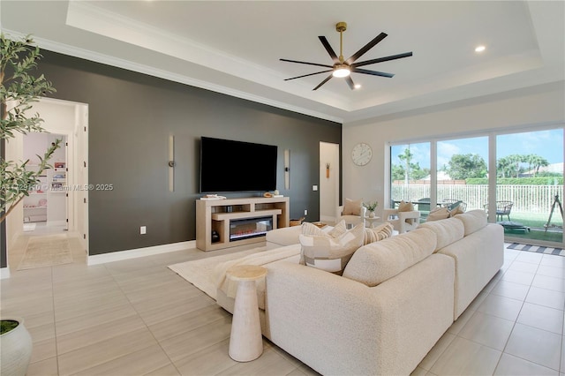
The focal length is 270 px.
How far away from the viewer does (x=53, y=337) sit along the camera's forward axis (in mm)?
2033

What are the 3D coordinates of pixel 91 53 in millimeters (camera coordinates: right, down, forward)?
(-2571, -1811, 3664)

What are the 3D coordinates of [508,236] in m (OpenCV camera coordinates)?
(4.32, 0.94, 5.22)

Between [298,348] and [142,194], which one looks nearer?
[298,348]

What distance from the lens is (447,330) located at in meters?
2.11

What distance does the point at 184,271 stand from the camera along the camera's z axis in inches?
136

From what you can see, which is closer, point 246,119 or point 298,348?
point 298,348

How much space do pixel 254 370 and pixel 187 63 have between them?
3943mm

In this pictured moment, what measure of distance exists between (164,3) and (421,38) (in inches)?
131

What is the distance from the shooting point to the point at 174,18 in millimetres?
3336

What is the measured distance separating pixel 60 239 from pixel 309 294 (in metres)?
5.92

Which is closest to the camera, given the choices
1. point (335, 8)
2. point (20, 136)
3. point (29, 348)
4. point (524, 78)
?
point (29, 348)

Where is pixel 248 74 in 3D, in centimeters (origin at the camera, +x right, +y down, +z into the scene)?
(-58, -193, 462)

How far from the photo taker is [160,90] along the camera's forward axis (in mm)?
4355

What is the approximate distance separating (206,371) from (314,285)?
2.86 ft

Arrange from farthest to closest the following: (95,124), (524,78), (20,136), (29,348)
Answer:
(20,136) > (524,78) > (95,124) > (29,348)

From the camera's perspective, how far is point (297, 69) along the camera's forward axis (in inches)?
189

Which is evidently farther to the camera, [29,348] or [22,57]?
[22,57]

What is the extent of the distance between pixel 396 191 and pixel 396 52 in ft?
11.5

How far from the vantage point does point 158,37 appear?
365cm

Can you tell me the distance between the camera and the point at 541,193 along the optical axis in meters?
4.88

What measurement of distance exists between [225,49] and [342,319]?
13.4 feet

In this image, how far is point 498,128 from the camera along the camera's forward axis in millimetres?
5137
